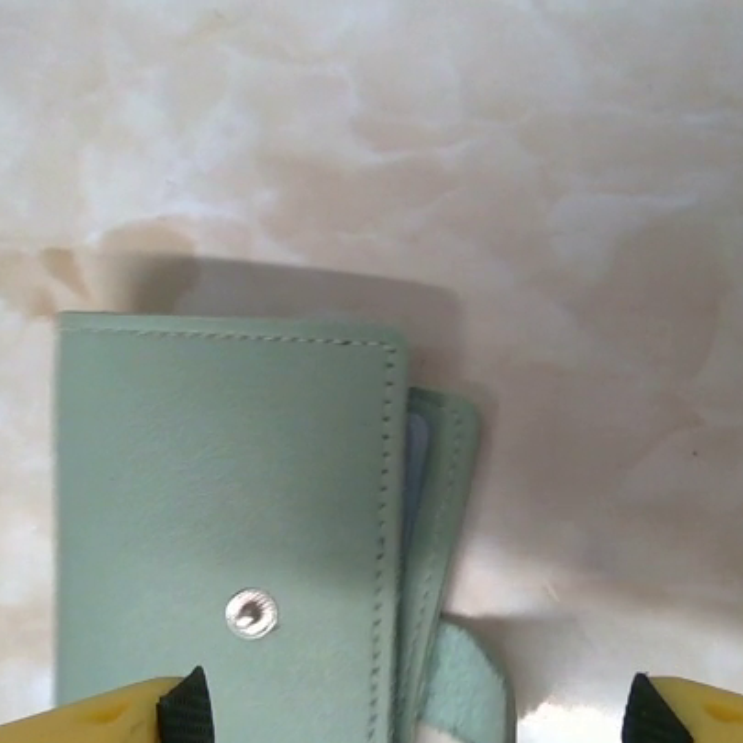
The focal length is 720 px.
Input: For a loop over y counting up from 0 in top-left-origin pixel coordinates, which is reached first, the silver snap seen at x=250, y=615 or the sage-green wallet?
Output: the sage-green wallet
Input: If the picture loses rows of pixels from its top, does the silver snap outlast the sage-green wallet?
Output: yes
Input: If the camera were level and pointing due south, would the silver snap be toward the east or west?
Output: east
